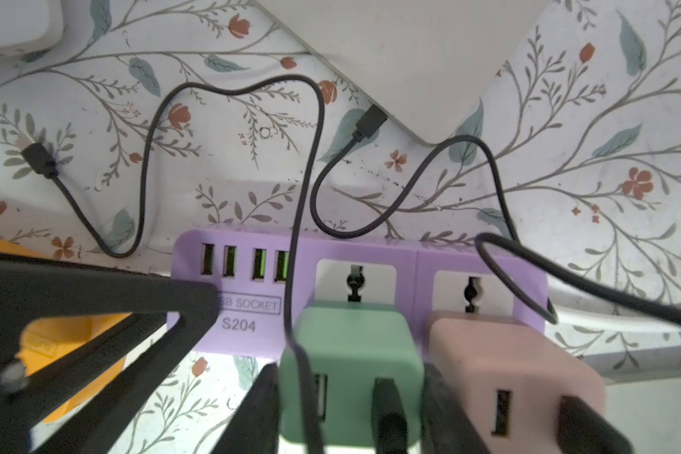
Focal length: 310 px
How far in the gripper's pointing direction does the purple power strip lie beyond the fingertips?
Around 0.031 m forward.
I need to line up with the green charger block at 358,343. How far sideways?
For the green charger block at 358,343: 0.002 m to the right.
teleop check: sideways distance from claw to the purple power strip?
Just about 0.043 m to the left.
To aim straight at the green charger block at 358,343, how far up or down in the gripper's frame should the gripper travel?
Estimate: 0.017 m up.
